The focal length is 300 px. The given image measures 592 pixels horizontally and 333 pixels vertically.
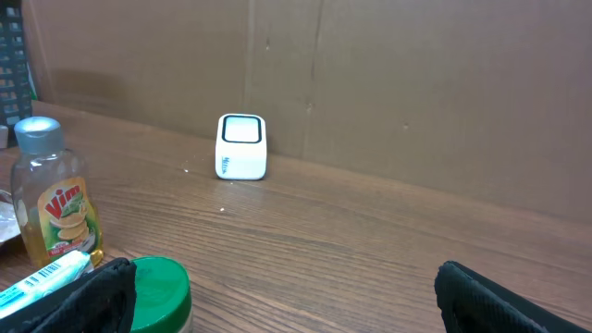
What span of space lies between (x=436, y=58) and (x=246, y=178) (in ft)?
1.265

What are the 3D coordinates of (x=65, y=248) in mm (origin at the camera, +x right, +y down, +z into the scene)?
(-226, 82, 294)

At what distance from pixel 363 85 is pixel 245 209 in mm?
313

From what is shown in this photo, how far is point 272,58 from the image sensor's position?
59.8 centimetres

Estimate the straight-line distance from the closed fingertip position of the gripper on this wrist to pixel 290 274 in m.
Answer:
0.272

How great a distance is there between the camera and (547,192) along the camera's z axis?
522 mm

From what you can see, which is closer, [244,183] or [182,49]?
[244,183]

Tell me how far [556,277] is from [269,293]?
14.90 inches

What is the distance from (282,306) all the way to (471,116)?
448mm

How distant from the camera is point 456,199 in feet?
1.854

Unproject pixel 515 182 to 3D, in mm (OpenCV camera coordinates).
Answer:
(400, 31, 533)

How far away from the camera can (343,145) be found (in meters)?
0.615

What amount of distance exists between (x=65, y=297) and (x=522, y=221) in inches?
25.15

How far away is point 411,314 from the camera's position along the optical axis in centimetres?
31.5

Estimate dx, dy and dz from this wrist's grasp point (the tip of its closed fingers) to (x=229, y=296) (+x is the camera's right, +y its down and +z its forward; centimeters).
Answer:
(-6.6, 10.2, 21.8)

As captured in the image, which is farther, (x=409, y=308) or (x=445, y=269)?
(x=409, y=308)

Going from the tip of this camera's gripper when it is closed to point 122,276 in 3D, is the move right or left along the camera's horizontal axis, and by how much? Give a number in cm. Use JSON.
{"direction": "left", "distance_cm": 5.0}

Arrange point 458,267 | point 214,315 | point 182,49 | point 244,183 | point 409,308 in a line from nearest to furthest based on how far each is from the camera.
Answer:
point 458,267, point 214,315, point 409,308, point 244,183, point 182,49

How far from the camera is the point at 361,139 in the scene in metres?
0.598

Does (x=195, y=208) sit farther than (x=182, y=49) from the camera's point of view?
No

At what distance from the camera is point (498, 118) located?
50.7 centimetres

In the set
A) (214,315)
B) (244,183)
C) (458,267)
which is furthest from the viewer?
(244,183)

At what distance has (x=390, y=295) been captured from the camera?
33.6cm

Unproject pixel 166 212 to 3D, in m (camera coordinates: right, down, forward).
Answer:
(-0.184, 0.068, 0.433)

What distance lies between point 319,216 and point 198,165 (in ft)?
0.874

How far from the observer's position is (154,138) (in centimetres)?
68.2

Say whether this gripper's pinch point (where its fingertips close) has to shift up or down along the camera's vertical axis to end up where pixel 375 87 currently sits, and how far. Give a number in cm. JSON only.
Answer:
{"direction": "up", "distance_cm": 17.9}
